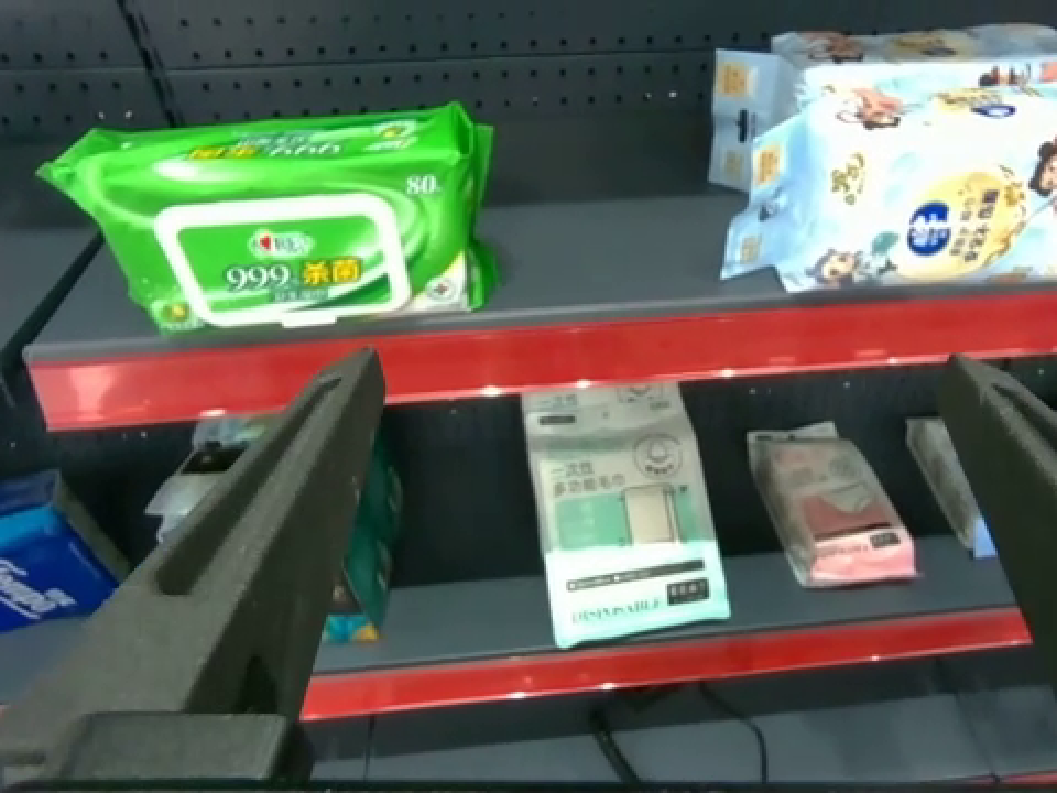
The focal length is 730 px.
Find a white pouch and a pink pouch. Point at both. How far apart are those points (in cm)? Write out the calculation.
White pouch: at (624, 512), depth ≈ 71.0 cm
Pink pouch: at (833, 505), depth ≈ 77.6 cm
Gap across the image ≈ 22.4 cm
Depth gap = 77.6 - 71.0 = 6.6 cm
Straight-line distance = sqrt(gap across the image^2 + depth gap^2) = sqrt(22.4^2 + 6.6^2) = 23.4 cm
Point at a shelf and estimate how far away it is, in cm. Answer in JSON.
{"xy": [635, 349], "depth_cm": 43.1}
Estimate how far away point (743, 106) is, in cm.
49.4
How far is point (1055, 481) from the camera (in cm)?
9.6
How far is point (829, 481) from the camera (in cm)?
79.9
